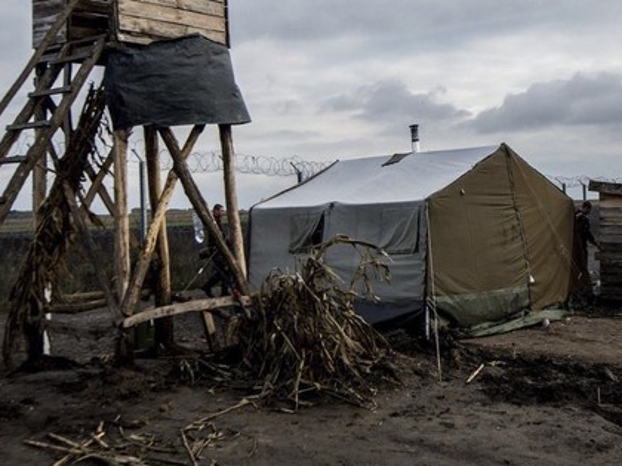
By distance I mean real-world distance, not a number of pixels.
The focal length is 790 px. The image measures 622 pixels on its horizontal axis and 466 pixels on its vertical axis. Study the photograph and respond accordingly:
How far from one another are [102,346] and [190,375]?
2848 mm

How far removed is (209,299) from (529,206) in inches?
229

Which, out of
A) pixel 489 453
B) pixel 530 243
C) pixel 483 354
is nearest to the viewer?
pixel 489 453

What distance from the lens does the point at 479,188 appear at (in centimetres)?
1109

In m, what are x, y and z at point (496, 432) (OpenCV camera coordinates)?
(1.47, 1.58, 6.26)

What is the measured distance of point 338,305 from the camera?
25.3 ft

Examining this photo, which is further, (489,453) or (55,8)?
(55,8)

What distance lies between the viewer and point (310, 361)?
733 centimetres

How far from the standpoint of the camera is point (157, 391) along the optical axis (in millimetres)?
7175

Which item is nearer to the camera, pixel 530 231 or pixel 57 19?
pixel 57 19

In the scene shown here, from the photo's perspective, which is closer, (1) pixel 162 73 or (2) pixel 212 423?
(2) pixel 212 423

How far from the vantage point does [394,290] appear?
10.6 meters

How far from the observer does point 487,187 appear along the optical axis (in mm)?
11242

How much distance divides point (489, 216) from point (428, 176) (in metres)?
1.04

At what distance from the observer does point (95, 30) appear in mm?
8624

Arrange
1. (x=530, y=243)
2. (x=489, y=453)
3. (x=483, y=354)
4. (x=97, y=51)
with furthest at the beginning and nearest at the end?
(x=530, y=243) → (x=483, y=354) → (x=97, y=51) → (x=489, y=453)

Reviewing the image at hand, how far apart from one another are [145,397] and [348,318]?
204 cm

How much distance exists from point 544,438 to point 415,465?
126cm

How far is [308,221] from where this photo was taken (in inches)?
471

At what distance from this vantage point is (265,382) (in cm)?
713

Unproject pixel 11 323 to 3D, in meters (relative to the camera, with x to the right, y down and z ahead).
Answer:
(-2.99, 0.89, 8.14)

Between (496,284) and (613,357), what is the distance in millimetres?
2300

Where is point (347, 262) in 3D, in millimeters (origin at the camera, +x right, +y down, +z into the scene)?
(520, 412, 11176)
